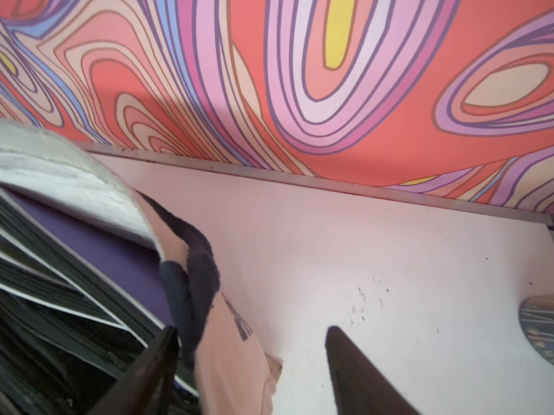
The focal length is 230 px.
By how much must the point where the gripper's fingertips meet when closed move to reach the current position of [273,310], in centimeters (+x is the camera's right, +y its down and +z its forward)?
(0.4, 8.0, 22.4)

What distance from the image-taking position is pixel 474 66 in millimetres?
282

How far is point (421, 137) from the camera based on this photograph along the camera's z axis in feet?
1.193

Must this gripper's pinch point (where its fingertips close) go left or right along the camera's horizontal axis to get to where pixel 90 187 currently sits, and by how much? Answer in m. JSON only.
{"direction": "left", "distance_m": 0.097}

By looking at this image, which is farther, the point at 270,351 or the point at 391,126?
the point at 391,126

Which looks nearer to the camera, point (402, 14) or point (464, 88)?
point (402, 14)

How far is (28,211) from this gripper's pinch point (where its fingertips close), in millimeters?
163

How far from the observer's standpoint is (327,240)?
0.378 metres

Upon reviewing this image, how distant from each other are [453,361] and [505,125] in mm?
289

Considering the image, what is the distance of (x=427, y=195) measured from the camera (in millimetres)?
453

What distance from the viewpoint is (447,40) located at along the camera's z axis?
26.3 cm

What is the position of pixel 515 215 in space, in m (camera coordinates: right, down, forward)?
(0.394, 0.012, 0.441)

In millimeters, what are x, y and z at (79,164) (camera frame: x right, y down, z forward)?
(-105, -22, 112)

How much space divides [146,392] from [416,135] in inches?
16.03

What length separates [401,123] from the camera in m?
0.347

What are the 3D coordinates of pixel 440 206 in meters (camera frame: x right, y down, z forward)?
(0.275, -0.001, 0.436)

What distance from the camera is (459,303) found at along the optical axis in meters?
0.357

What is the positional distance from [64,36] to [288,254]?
1.365 ft

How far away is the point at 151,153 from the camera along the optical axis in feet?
1.426

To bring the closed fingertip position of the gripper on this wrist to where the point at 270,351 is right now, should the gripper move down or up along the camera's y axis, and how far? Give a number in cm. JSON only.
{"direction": "down", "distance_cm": 11.9}

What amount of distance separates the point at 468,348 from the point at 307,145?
336mm

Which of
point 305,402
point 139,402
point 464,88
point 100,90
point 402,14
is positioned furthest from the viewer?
point 100,90

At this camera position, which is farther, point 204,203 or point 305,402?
point 204,203

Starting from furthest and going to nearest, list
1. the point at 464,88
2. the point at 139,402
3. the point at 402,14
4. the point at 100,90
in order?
the point at 100,90
the point at 464,88
the point at 402,14
the point at 139,402

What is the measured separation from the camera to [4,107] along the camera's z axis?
38.2 centimetres

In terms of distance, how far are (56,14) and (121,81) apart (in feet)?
0.298

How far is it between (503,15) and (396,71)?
0.286ft
